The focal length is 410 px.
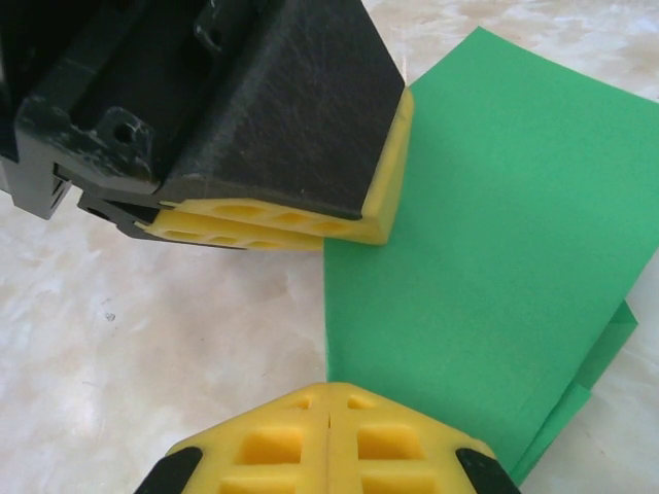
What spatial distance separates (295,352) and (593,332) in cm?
9.2

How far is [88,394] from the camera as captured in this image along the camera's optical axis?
14.6cm

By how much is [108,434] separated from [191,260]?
75 millimetres

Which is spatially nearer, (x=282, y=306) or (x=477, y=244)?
(x=477, y=244)

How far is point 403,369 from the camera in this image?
0.343 ft

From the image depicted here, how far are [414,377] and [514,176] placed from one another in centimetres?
7.0

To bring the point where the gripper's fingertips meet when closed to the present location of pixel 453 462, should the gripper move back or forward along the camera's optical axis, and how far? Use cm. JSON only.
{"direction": "back", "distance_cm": 3.4}

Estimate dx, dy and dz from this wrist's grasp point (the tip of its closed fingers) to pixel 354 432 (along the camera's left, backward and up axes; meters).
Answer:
(-0.004, 0.025, 0.004)

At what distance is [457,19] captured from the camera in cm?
31.0

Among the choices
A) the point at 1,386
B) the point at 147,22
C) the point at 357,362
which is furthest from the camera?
the point at 1,386

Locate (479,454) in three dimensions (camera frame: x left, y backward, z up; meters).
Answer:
(-0.023, -0.061, -0.031)

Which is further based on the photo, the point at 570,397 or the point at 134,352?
the point at 134,352

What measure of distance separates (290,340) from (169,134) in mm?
99

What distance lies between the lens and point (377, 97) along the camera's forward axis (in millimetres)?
79

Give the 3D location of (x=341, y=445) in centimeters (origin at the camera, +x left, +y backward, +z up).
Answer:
(-0.2, -6.4, -3.1)

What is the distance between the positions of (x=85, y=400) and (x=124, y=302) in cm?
4.3

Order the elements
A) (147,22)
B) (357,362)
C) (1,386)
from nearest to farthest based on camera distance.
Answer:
1. (147,22)
2. (357,362)
3. (1,386)

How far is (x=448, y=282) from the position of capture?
112mm

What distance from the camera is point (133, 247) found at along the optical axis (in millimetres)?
194

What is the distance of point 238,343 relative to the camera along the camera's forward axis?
151 millimetres

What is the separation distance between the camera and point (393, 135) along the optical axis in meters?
0.085

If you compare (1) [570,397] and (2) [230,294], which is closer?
(1) [570,397]

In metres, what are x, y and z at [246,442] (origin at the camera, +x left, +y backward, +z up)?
(0.014, -0.069, -0.032)

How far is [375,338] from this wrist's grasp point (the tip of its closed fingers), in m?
0.022

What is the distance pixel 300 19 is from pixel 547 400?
10.4cm

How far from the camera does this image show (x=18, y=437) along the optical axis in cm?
13.9

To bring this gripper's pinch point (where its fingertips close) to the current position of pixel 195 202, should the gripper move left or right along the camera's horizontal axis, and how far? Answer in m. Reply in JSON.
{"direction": "left", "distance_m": 0.025}
